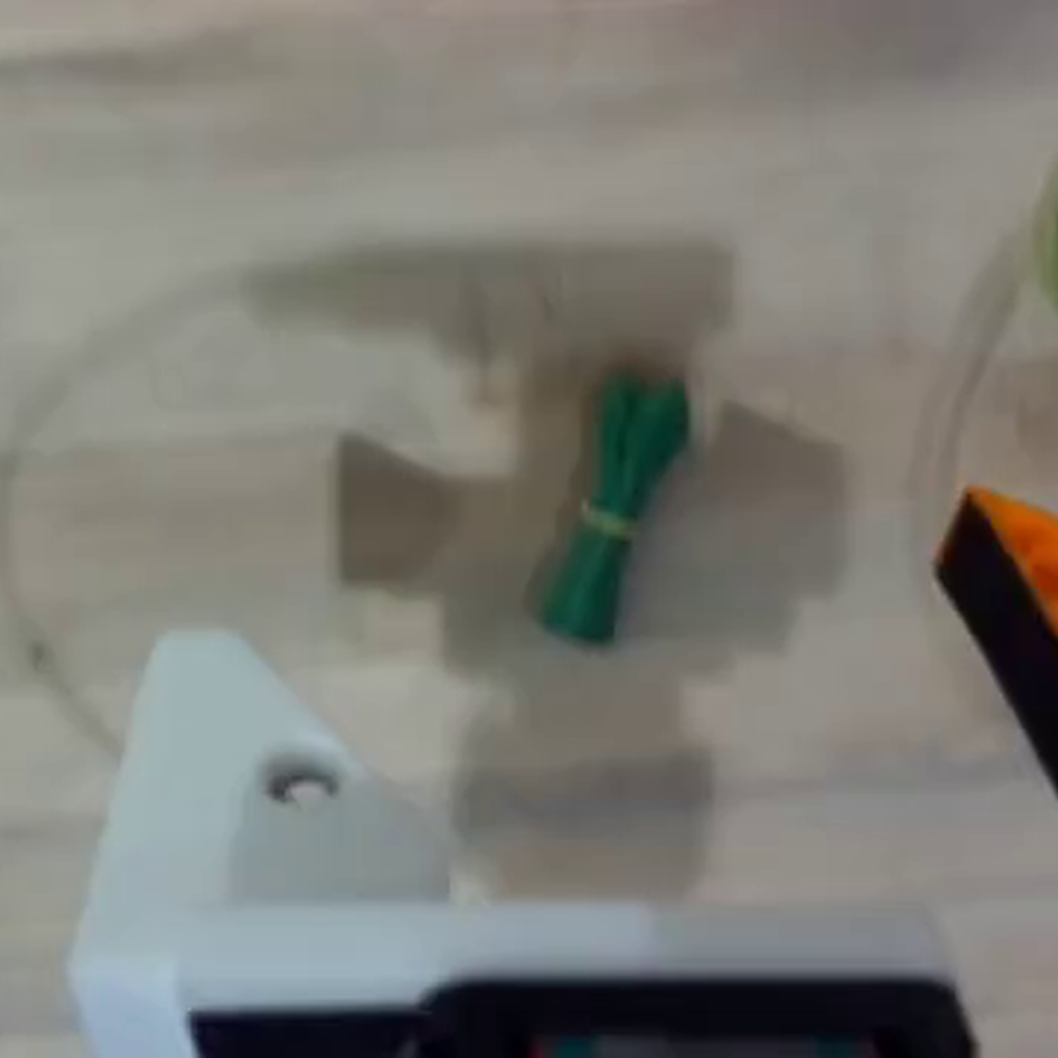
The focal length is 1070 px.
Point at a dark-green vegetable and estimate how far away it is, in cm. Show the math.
Location: (606, 506)
Opposite edges: (580, 643), (655, 371)
Span in pixels = sqrt((655 - 580)^2 + (643 - 371)^2) = 282 px
Actual span: about 10.8 cm
Depth = focal length * actual span / span in pixels = 1070 * 10.8 / 282 = 41.0 cm
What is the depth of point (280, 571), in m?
0.413
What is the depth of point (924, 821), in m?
0.412
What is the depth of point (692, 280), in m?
0.407
